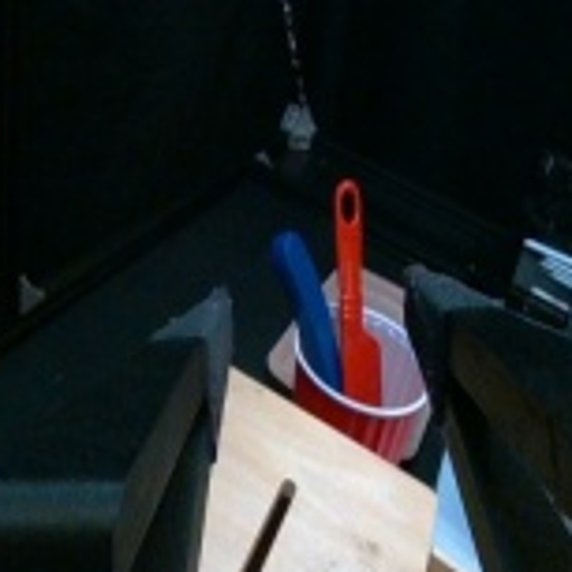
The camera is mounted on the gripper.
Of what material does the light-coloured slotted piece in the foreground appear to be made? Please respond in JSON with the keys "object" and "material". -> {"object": "light-coloured slotted piece", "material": "wood"}
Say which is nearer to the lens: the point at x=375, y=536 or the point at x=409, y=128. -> The point at x=375, y=536.
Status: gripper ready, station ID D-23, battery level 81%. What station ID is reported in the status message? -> Station D-23.
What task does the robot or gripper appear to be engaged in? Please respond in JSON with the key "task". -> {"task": "handling kitchen utensils and a cup, possibly picking up or placing a utensil"}
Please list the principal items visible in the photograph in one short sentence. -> The photograph shows a red cup with a white rim, a red utensil, a blue utensil or handle, a light wooden piece with a slot, and two dark gripper fingers.
